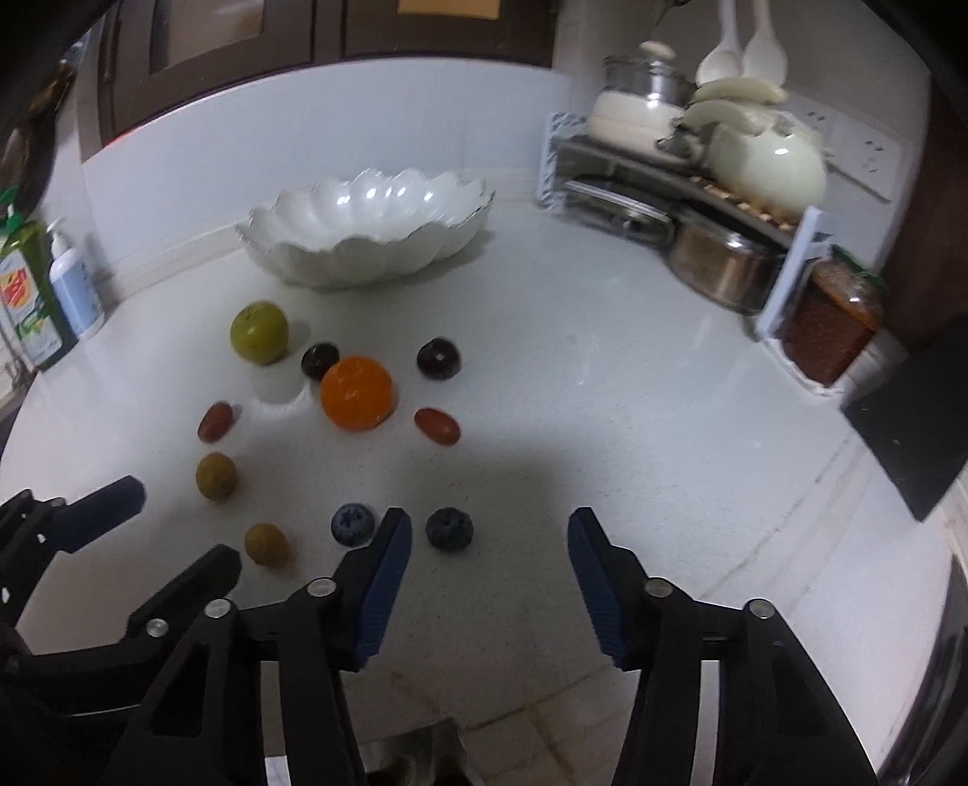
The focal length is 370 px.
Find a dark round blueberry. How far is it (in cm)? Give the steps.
Position in the image: (448, 528)
Opposite edges: (426, 535), (472, 524)
Apparent size = sqrt((472 - 426)^2 + (535 - 524)^2) = 47 px
Real size: about 2.3 cm
Distance = focal length * real size / apparent size = 370 * 2.3 / 47 = 18.1 cm
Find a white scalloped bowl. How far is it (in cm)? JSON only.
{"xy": [401, 211], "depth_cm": 43.6}
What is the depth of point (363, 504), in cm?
18.7
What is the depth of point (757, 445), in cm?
23.4
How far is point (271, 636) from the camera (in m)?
0.061
